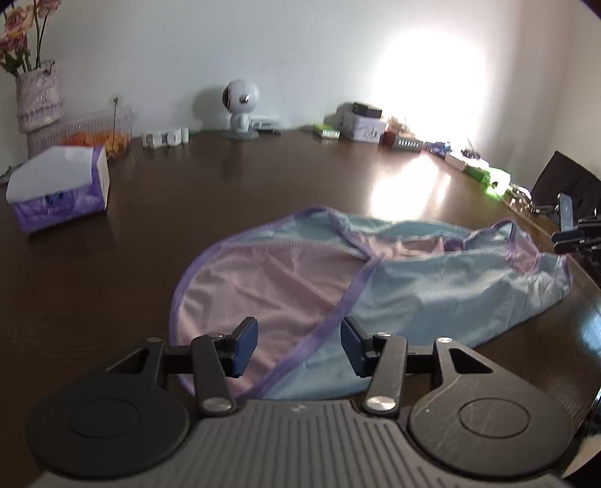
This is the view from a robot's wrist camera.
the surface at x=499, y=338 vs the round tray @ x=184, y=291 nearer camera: Round tray not visible.
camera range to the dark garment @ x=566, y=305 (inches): No dark garment in view.
